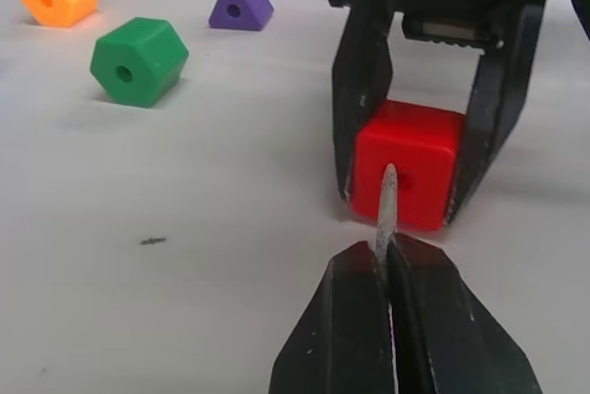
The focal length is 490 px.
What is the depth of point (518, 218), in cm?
16.3
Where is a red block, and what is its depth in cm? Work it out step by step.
Location: (406, 160)
Edge pixels: (354, 155), (454, 174)
Apparent size = √((454 − 354)² + (174 − 155)²) = 102 px
True size ≈ 3.0 cm
Distance from the camera = focal length × true size ÷ apparent size = 490 × 3.0 ÷ 102 = 14.4 cm
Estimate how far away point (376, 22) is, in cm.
16.3
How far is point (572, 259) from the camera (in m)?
0.149
